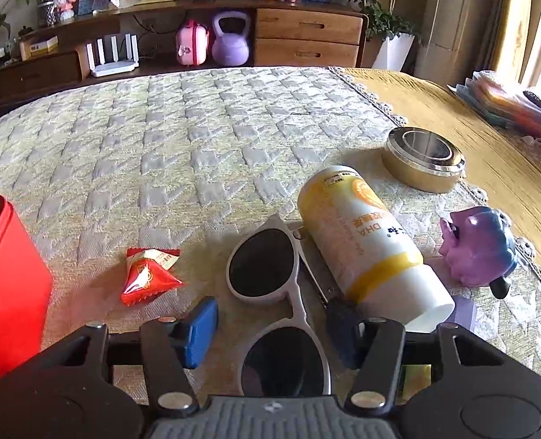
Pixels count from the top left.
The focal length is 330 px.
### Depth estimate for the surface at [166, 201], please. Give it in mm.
Roughly 227 mm.

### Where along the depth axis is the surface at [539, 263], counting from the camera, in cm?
Roughly 20.2 cm.

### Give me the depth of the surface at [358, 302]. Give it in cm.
Roughly 14.8 cm.

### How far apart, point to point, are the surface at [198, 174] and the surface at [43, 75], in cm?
Roughly 159.2 cm.

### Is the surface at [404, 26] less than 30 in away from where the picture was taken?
Nope.

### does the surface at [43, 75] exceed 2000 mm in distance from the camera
Nope.

